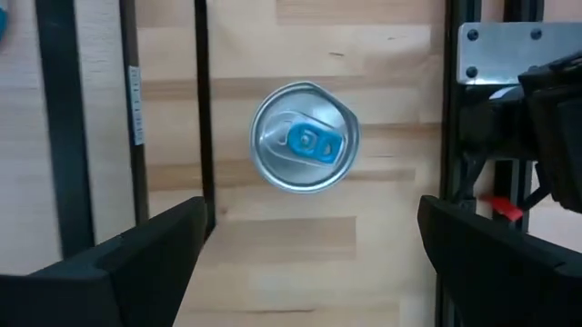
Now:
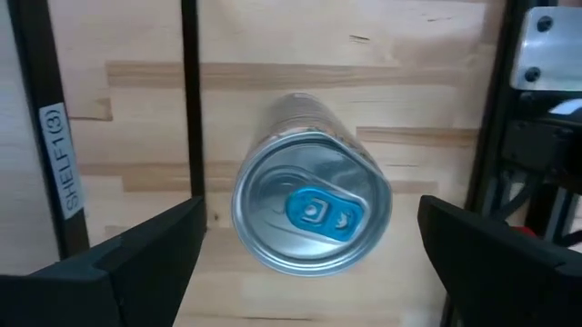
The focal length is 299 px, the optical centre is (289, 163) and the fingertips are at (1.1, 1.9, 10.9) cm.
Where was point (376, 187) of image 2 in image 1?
[349, 122]
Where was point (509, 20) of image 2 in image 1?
[449, 35]
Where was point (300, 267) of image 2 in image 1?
[300, 189]
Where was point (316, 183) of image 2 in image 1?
[307, 119]
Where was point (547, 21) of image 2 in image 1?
[474, 32]
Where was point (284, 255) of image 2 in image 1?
[288, 182]
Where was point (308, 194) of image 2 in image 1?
[303, 127]
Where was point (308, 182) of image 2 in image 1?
[302, 119]
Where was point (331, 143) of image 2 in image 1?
[316, 90]
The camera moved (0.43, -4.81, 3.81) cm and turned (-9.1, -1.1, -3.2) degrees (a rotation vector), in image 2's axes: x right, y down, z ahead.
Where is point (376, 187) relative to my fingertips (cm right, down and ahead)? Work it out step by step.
In image 1: (349, 122)
Lens distortion: small
With the camera's turn undone = (349, 122) rotated by (9.1, 1.1, 3.2) degrees = (361, 76)
Disparity in y = 76 - 187 = -111 px
Pixels from centre = 76 - 163 = -87 px
Depth = (focal length * move down - pixels from centre * move ahead) / disparity = (299 * (-4.81) - (-87) * 3.81) / (-111) = (-1438.19 - (-331.47)) / (-111) = -1106.72 / (-111) = 10.0 cm
Right of the camera = (x - centre x) * depth / focal length = (376 - 289) * 10.0 / 299 = 2.9 cm
Down from the camera = (y - centre y) * depth / focal length = (187 - 163) * 10.0 / 299 = 0.8 cm
Offset = (right, down, depth) - fingertips = (2.9, 0.8, 10.0) - (1.1, 1.9, 10.9) = (1.8, -1.1, -0.9) cm
Between the fingers? maybe
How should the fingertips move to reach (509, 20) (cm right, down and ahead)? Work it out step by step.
In image 1: (449, 35)
Lens distortion: small
With the camera's turn undone = (449, 35) rotated by (9.1, 1.1, 3.2) degrees = (480, -17)
Disparity in y = -17 - 20 = -37 px
Pixels from centre = -17 - 163 = -180 px
Depth = (focal length * move down - pixels from centre * move ahead) / disparity = (299 * (-4.81) - (-180) * 3.81) / (-37) = (-1438.19 - (-685.8)) / (-37) = -752.39 / (-37) = 20.3 cm
Right of the camera ≈ 15.2 cm
Down from the camera ≈ -10.0 cm
Offset = (right, down, depth) - fingertips = (15.2, -10.0, 20.3) - (1.1, 1.9, 10.9) = (14.1, -11.9, 9.4) cm
Between the fingers? no
